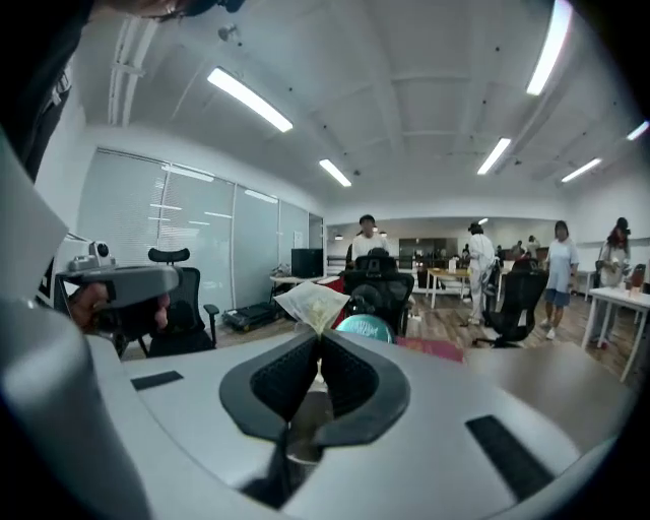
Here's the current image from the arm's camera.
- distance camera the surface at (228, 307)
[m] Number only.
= 2.30
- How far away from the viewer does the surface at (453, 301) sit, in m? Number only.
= 3.03
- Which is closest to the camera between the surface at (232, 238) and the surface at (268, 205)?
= surface at (232, 238)
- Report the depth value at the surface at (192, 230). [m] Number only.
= 1.81
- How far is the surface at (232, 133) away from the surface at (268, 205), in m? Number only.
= 1.59
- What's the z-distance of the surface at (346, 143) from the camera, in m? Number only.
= 3.18
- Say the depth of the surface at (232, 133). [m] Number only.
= 2.12
